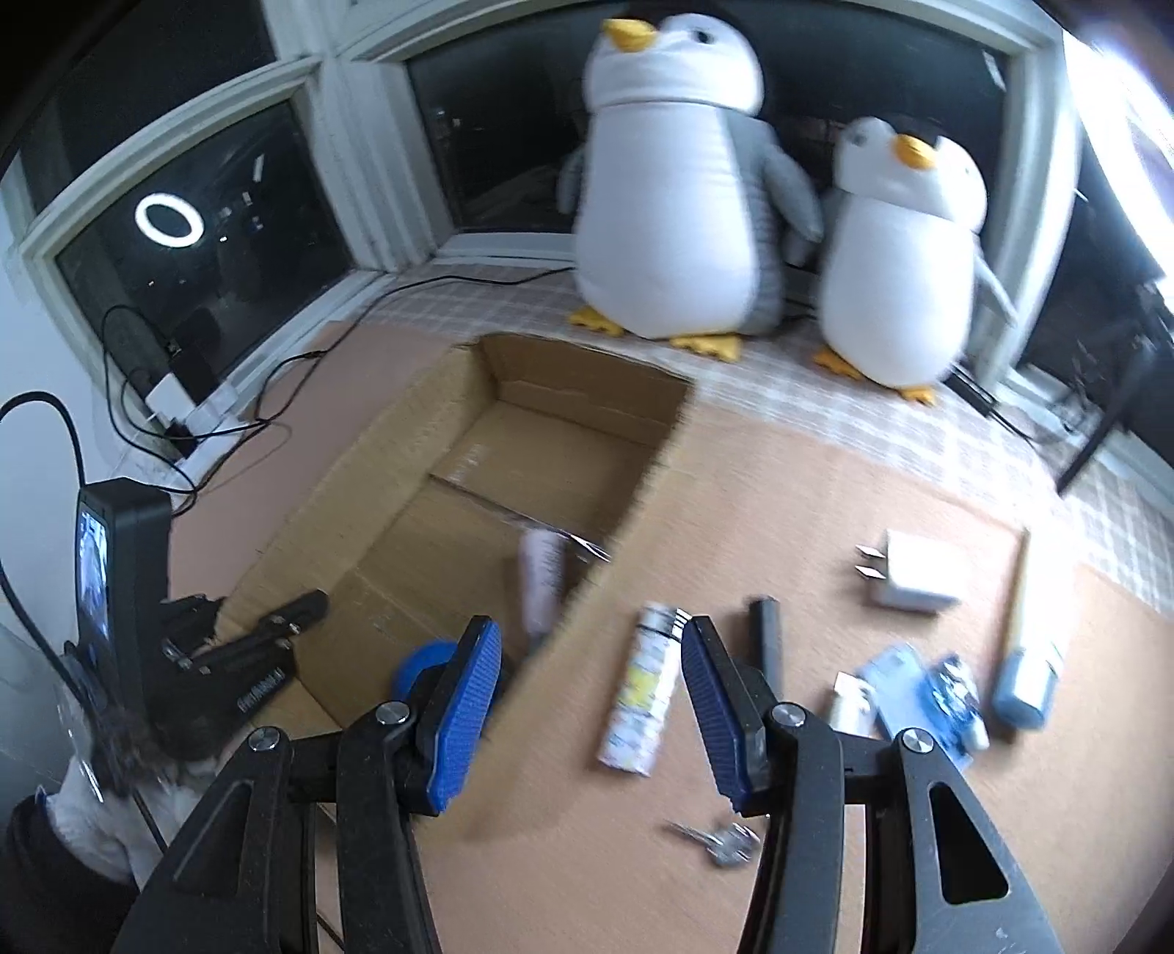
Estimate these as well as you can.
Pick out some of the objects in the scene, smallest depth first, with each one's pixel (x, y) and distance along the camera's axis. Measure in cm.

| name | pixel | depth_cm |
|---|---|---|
| silver key | [734, 845] | 15.2 |
| white power adapter | [908, 572] | 18.9 |
| blue tape roll | [437, 652] | 20.5 |
| penguin plush toy | [904, 262] | 20.8 |
| white tube | [541, 554] | 22.6 |
| penguin plush toy | [678, 191] | 24.6 |
| cardboard box | [412, 534] | 27.1 |

